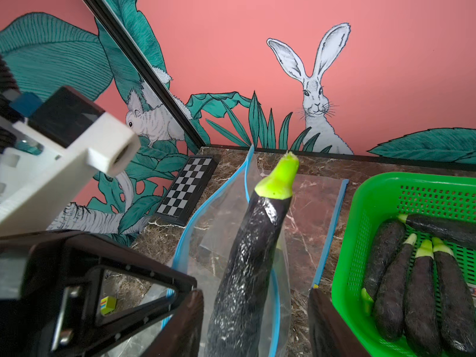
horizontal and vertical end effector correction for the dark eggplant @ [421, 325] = right by 225mm, down by 191mm
